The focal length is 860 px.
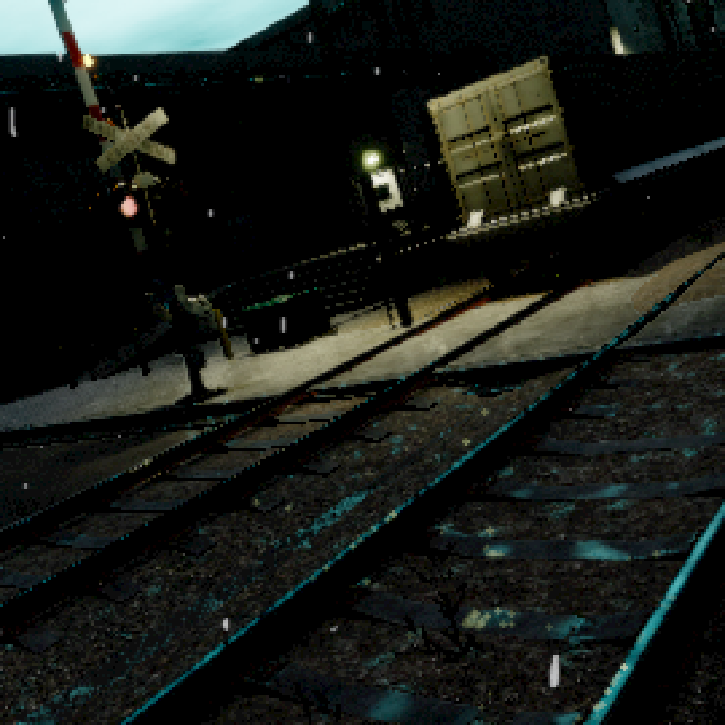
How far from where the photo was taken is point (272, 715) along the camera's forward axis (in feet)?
14.7

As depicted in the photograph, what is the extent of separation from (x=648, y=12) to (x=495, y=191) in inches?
1479

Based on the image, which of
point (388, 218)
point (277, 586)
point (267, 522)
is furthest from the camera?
point (388, 218)

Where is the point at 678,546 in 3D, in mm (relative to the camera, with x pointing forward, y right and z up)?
(5182, 1673, -974)

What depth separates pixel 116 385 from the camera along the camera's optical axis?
68.5ft

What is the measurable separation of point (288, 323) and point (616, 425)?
11.2 meters

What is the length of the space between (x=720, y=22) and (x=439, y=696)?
2605 inches

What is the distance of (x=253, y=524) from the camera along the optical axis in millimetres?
7688

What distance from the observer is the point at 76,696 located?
17.6 feet

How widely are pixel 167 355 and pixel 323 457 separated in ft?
58.0

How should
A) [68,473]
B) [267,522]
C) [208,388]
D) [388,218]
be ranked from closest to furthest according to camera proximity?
[267,522] < [68,473] < [208,388] < [388,218]

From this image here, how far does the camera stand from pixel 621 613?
464 centimetres

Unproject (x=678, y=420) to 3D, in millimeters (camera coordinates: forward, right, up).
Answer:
(7544, 2476, -418)

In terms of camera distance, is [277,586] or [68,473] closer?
[277,586]

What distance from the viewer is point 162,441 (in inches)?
519

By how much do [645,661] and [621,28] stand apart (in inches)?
1819

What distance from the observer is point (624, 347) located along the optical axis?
32.5 feet

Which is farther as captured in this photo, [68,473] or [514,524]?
[68,473]

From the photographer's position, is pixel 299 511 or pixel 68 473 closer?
pixel 299 511

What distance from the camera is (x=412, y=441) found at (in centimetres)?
931

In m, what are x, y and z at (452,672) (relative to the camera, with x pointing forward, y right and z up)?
(4.52, 0.40, -1.50)

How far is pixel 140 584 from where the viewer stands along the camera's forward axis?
681 cm

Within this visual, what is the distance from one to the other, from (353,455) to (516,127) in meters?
9.72
